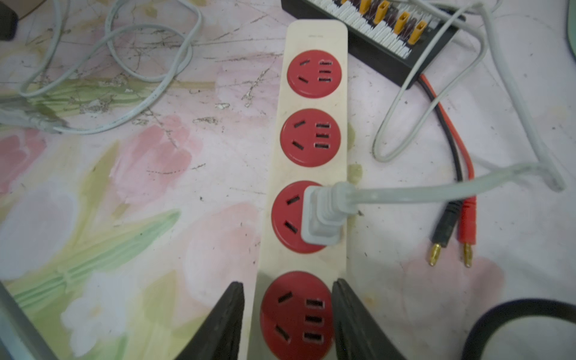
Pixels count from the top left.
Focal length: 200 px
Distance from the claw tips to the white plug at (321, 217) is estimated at 39 millimetres.
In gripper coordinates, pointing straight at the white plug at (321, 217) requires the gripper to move up.
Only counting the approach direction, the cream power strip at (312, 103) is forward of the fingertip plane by 75 millimetres.
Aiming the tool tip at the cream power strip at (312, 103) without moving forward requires 16 millimetres right and 69 millimetres up.
